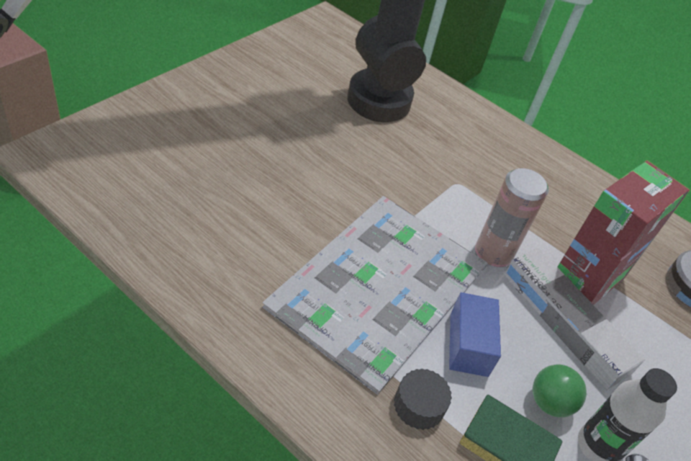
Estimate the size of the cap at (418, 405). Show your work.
Physical span: about 6.2 cm
Edge pixels: (409, 425), (435, 372)
Span in the image = sqrt((435 - 409)^2 + (425 - 372)^2) = 59 px
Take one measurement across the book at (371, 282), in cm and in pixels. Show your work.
Physical span: about 17.0 cm
Edge pixels: (327, 244), (430, 332)
Span in the image = sqrt((430 - 327)^2 + (332 - 244)^2) = 135 px
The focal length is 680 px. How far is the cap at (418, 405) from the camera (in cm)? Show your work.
Distance from the camera = focal length * physical span / span in the image = 680 * 6.2 / 59 = 71.5 cm
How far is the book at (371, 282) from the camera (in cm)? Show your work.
Distance from the camera = focal length * physical span / span in the image = 680 * 17.0 / 135 = 85.6 cm
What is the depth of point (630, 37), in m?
2.707
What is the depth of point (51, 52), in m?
2.094
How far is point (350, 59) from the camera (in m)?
1.156
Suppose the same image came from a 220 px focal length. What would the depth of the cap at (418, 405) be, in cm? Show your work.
Distance from the camera = focal length * physical span / span in the image = 220 * 6.2 / 59 = 23.1 cm
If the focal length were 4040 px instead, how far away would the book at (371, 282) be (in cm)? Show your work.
Distance from the camera = focal length * physical span / span in the image = 4040 * 17.0 / 135 = 508.7 cm
